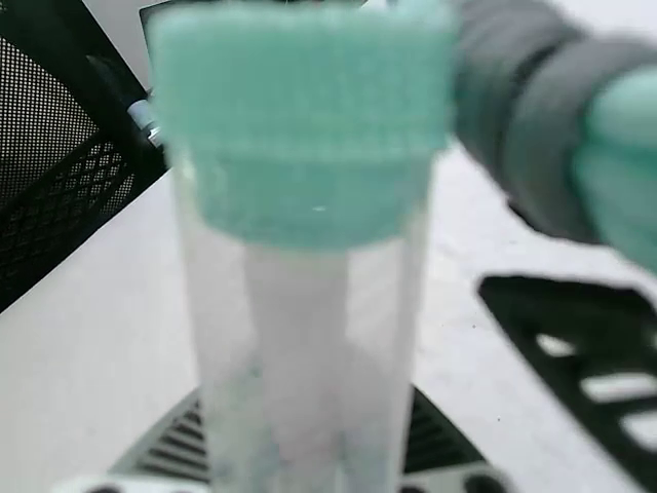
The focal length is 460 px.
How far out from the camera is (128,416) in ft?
0.758

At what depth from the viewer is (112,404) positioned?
0.237 m

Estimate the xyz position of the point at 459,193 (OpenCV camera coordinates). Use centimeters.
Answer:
(7.1, -2.9, 25.4)

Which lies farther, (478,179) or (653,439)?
(478,179)

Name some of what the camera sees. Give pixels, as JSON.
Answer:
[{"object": "pouch", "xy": [309, 155]}]

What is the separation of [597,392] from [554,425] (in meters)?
0.022

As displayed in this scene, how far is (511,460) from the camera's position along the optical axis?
0.589ft

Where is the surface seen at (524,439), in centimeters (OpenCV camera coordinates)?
(7.6, 7.5, 18.3)

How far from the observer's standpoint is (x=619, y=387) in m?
0.183

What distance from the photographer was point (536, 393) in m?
0.191

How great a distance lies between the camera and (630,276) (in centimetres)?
20.7

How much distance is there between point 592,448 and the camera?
0.175m

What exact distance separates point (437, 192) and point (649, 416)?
0.139m

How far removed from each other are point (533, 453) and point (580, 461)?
0.054ft

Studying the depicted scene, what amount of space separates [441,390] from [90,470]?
16.9 centimetres

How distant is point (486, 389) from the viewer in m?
0.196
